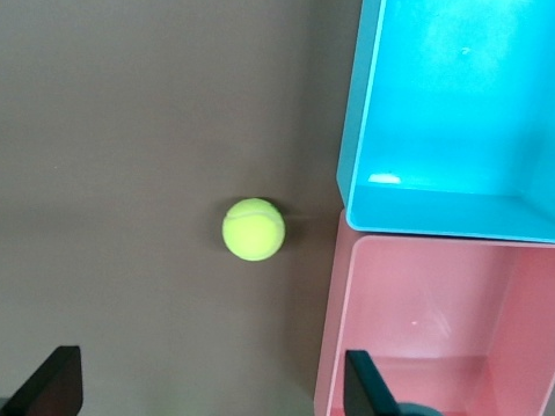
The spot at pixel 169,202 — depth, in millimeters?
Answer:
499
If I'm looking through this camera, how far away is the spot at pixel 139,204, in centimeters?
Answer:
49.7
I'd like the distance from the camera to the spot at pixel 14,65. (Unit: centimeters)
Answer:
43.0
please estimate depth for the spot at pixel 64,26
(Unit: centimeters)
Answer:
42.0
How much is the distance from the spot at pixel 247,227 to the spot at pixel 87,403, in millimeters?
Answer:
364
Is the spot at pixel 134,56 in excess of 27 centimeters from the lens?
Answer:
Yes
